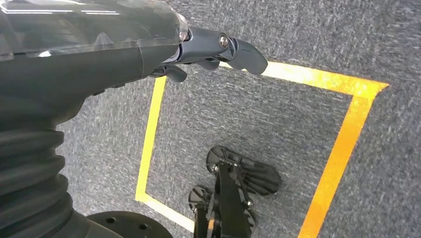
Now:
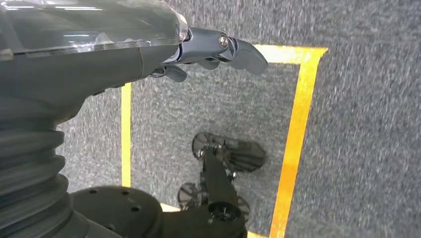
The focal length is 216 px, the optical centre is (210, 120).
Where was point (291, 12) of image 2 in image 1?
[352, 39]
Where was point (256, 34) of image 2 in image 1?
[308, 56]
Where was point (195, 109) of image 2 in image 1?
[227, 123]
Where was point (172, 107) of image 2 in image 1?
[203, 116]
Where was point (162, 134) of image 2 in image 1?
[188, 141]
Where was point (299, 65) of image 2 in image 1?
[351, 96]
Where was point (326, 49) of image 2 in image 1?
[386, 85]
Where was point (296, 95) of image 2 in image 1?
[342, 128]
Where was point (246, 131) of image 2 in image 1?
[279, 155]
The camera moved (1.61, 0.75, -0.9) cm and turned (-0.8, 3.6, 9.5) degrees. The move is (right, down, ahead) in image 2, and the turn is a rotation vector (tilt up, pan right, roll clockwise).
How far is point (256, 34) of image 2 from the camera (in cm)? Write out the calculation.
Same point in image 1: (308, 56)
Lens distortion: small
Corrected for the turn = (308, 56) rotated by (0.8, -3.6, -9.5) degrees = (281, 40)
Disparity in x = 281 - 256 = 25 px
Pixels from centre = 281 - 210 = 71 px
Depth = (focal length × move right - pixels from centre × move ahead) / disparity = (216 × 1.61 - 71 × (-0.9)) / 25 = (347.76 - (-63.9)) / 25 = 411.66 / 25 = 16.5 cm
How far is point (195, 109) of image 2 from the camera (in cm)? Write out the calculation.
Same point in image 1: (227, 123)
Lens distortion: small
Corrected for the turn = (227, 123) rotated by (0.8, -3.6, -9.5) degrees = (213, 118)
Disparity in x = 213 - 195 = 18 px
Pixels from centre = 213 - 210 = 3 px
Depth = (focal length × move right - pixels from centre × move ahead) / disparity = (216 × 1.61 - 3 × (-0.9)) / 18 = (347.76 - (-2.7)) / 18 = 350.46 / 18 = 19.5 cm
